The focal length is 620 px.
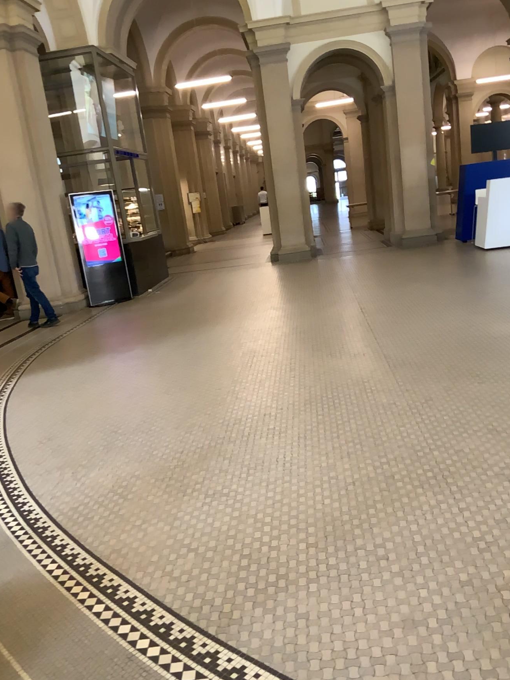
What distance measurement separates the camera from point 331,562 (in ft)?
8.03

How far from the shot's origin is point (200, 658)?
2.03 m

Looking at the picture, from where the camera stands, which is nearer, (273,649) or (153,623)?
(273,649)

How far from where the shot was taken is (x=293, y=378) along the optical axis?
15.8 ft

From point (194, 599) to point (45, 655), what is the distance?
1.77 ft

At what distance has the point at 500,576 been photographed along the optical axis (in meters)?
2.22

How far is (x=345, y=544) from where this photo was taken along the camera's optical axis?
2553 mm

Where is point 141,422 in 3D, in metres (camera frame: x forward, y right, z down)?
(4.32, -0.79, 0.57)

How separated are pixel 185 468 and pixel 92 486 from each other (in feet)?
1.69

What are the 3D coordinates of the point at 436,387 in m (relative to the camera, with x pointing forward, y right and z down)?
(4.24, 1.24, 0.33)

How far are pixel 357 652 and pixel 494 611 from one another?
0.49 m

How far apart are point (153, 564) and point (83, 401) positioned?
8.37ft

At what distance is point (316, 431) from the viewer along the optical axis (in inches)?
149

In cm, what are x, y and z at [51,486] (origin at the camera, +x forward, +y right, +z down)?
(348, -114, 82)

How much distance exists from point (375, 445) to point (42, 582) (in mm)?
1831

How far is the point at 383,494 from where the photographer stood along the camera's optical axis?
9.53 ft

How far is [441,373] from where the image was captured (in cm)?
451

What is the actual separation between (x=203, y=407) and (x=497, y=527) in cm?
238

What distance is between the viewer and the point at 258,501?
302 centimetres
